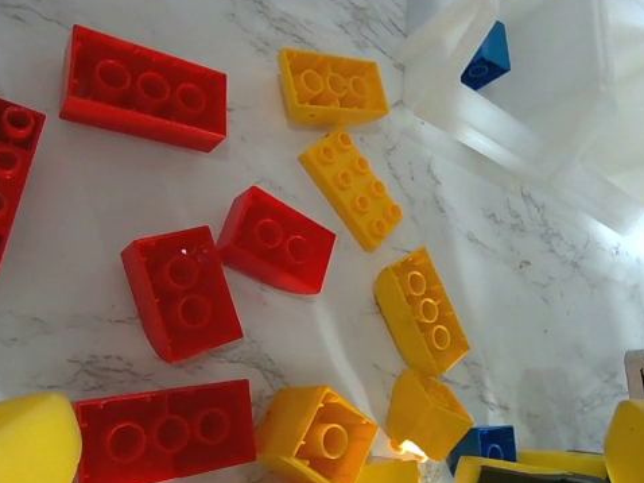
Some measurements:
Query: To tow the yellow lego at 315,440 over to the long red lego at 124,87, which way should the robot drag it, left or right?
Result: Left.
Query: Suppose the long red lego at 124,87 is rotated so it points at the blue lego at 492,443. Does it then point left or right in the camera's view?
Result: Right.
Query: If you're looking at the blue lego at 492,443 in the image and want to look at the yellow lego at 315,440 next, which way do you shift your gaze, left or right?
Result: Left.
